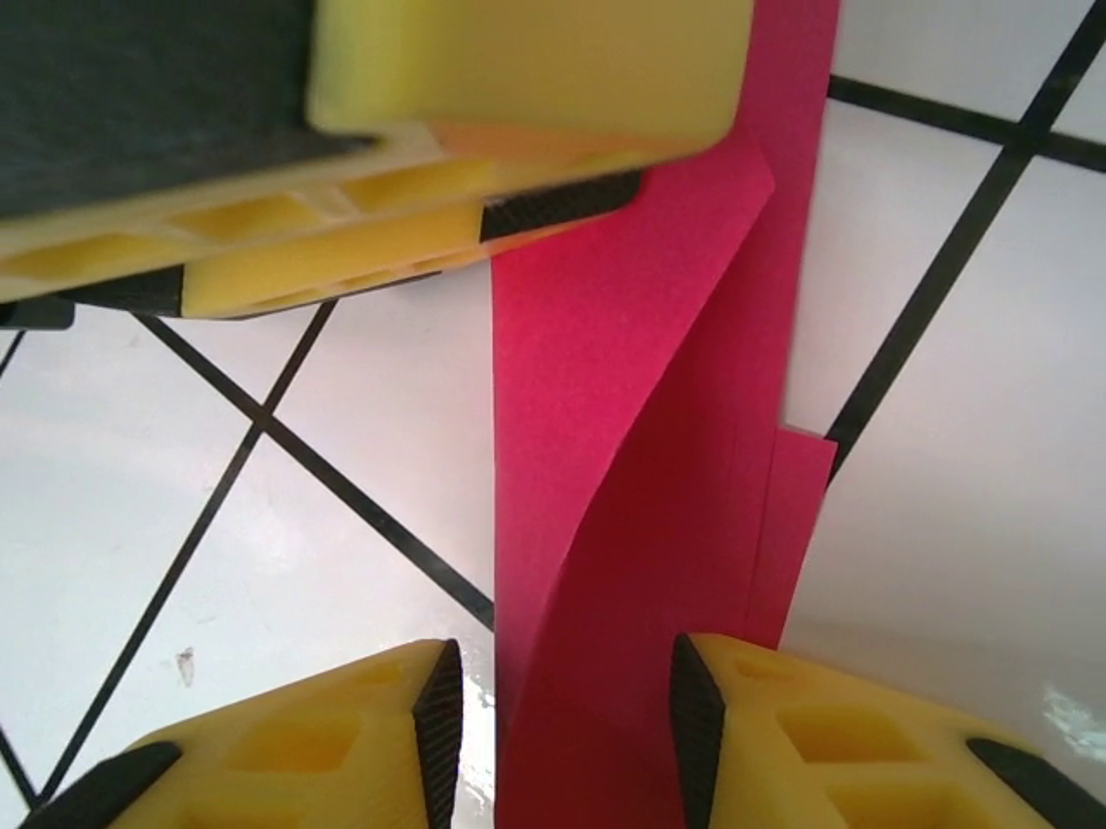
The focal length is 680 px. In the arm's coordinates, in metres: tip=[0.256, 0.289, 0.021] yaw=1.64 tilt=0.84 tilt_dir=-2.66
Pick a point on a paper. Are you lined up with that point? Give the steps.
Paper: at (640, 432)
Going straight down, the gripper lands at: (582, 671)
Gap right in the picture ≈ 0.011 m
Gap up in the picture ≈ 0.033 m
Picture right, in the arm's axes = (cos(yaw), sin(yaw)) = (cos(1.64), sin(1.64)) = (-0.069, 0.998)
Picture up, in the arm's axes = (-sin(yaw), cos(yaw)) = (-0.998, -0.069)
Move = gap right × picture right + gap up × picture up = 0.011 × (-0.069, 0.998) + 0.033 × (-0.998, -0.069) = (-0.034, 0.009) m
New position = tip + move = (0.256, 0.289) + (-0.034, 0.009) = (0.222, 0.298) m
Length of the move = √((-0.034)² + 0.009²) = 0.035 m
Lined up (within 0.02 m)? 0.035 ≥ 0.02, so no
